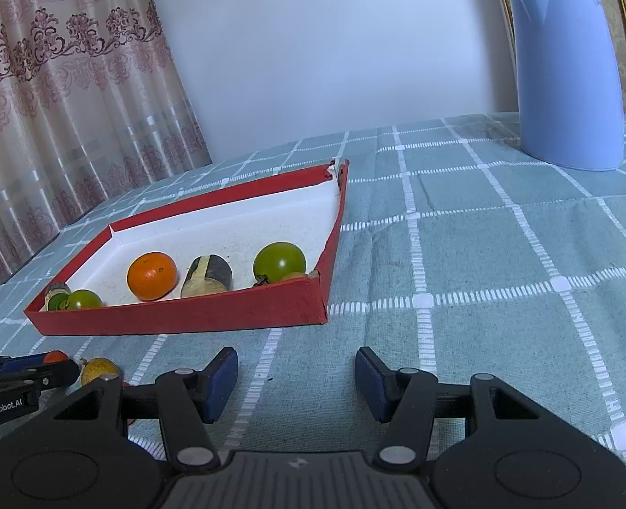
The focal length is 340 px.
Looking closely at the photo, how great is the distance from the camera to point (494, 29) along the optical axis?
0.712 metres

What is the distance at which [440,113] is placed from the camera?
937mm

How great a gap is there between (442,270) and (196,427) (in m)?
0.189

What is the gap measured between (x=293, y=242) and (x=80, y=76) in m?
1.107

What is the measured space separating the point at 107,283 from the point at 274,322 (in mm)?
240

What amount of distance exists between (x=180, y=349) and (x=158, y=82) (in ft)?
4.482

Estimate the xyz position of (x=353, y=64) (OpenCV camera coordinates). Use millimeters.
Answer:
(133, -594, 959)

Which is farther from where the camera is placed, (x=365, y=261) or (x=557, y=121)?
(x=557, y=121)

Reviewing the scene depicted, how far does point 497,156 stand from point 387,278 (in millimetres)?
257

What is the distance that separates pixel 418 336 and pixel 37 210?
1.154m

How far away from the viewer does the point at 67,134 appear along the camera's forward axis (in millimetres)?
874

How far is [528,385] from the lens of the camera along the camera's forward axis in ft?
0.418

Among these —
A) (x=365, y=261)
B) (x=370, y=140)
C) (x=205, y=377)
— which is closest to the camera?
(x=205, y=377)

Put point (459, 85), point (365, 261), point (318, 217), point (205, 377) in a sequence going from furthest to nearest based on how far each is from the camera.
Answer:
point (459, 85) > point (318, 217) > point (365, 261) > point (205, 377)

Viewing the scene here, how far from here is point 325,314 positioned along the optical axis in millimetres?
202

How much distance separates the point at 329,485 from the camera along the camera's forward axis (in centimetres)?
4.8

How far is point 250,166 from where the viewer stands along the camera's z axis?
1.893ft

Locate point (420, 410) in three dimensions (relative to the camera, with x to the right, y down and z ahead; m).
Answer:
(0.025, 0.036, 0.072)

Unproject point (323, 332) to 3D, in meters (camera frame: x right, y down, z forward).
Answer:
(0.006, 0.045, 0.196)

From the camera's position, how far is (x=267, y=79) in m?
1.102

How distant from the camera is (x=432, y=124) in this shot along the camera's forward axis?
0.543 m

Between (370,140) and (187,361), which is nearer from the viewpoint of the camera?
(187,361)

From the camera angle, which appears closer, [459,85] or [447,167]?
[447,167]
